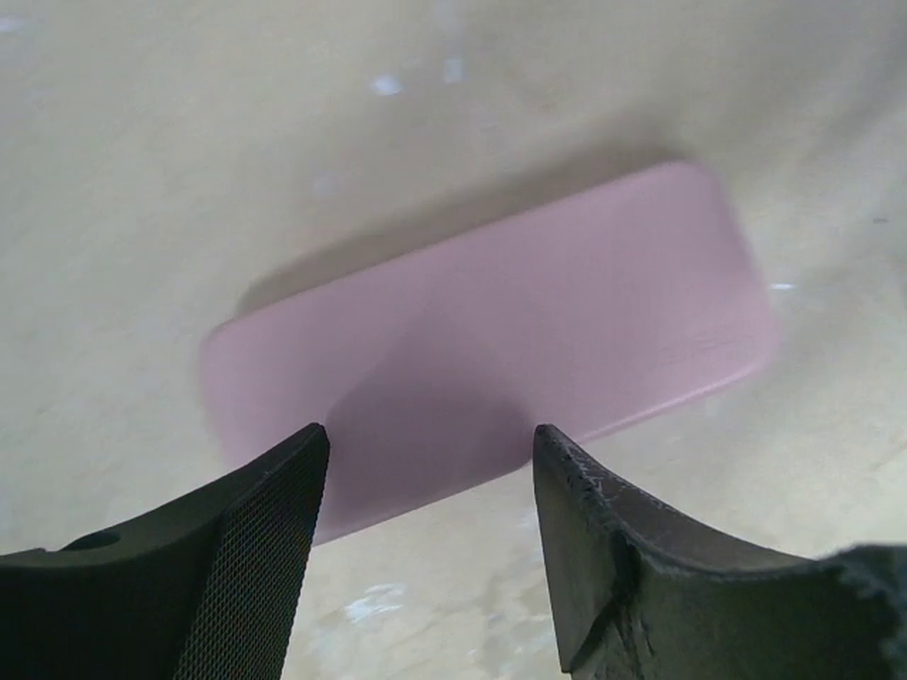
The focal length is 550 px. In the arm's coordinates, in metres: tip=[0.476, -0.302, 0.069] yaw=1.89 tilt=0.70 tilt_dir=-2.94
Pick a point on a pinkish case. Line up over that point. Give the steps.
Pinkish case: at (610, 305)
Spot straight below the gripper: (429, 435)
Error right in the image ≈ 0.050 m
Error up in the image ≈ 0.035 m
Image right, in the arm's axes = (cos(yaw), sin(yaw)) = (cos(1.89), sin(1.89)) = (-0.314, 0.949)
Image up, in the arm's axes = (-sin(yaw), cos(yaw)) = (-0.949, -0.314)
Move = error right × image right + error up × image up = 0.050 × (-0.314, 0.949) + 0.035 × (-0.949, -0.314) = (-0.049, 0.036) m
New position = tip + move = (0.476, -0.302) + (-0.049, 0.036) = (0.427, -0.266) m
Distance to move = √((-0.049)² + 0.036²) = 0.061 m
Lined up to begin with (within 0.02 m)? 0.061 ≥ 0.02, so no
